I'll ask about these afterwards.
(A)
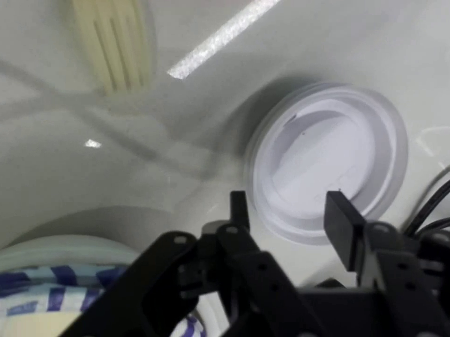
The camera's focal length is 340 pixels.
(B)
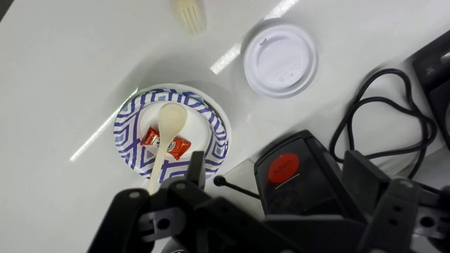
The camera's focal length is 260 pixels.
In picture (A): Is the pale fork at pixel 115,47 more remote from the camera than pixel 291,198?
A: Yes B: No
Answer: B
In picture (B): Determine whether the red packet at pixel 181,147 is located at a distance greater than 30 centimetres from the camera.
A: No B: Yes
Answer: B
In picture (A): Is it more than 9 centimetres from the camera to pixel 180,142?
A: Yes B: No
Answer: A
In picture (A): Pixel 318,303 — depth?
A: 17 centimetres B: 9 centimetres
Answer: B
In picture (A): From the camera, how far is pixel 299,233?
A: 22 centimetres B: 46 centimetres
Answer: A
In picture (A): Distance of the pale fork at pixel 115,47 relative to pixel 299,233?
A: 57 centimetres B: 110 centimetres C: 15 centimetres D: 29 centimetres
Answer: C
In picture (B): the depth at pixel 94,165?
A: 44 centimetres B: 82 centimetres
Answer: A
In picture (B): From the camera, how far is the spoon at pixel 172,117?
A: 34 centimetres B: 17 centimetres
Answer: A
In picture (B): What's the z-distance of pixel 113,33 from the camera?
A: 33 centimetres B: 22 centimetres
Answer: A
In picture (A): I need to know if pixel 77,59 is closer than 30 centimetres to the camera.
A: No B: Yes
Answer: B
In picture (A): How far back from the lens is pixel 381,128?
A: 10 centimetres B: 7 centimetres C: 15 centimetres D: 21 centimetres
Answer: D
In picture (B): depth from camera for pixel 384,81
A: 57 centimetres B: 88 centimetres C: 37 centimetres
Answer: C
